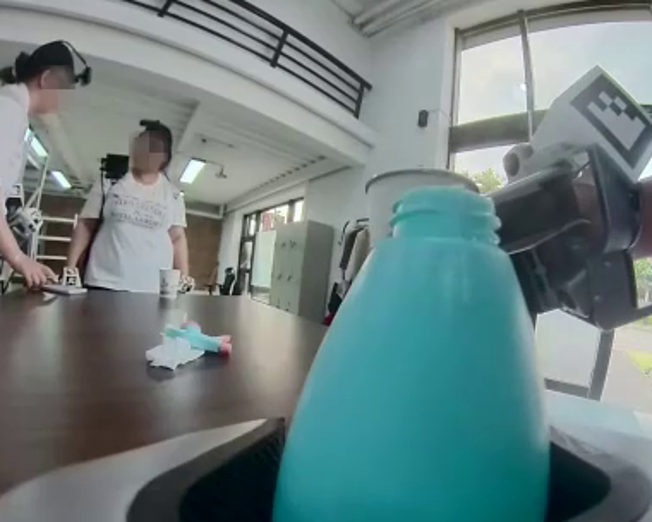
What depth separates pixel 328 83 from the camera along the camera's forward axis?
306.2 centimetres

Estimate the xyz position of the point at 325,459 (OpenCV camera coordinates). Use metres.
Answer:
(-0.003, 0.052, 0.058)

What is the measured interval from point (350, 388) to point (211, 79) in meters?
2.901

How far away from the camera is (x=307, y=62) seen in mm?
2881

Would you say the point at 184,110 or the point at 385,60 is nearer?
the point at 184,110

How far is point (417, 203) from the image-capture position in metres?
0.081

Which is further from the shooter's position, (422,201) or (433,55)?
(433,55)

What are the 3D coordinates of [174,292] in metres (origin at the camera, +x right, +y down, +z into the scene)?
(-0.504, 0.094, 0.838)

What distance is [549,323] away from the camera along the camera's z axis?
156.5 centimetres

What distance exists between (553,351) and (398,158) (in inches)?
100.95

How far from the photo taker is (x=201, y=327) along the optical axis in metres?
0.489

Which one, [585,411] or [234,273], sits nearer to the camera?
[585,411]

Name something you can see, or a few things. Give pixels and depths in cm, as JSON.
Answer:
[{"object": "bottle", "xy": [410, 452], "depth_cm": 4.9}]

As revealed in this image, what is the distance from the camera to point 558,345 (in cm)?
147.4

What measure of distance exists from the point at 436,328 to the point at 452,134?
128.86 inches

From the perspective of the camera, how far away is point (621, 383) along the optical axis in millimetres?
997

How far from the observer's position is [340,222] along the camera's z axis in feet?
11.312

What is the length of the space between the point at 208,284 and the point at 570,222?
6307 mm
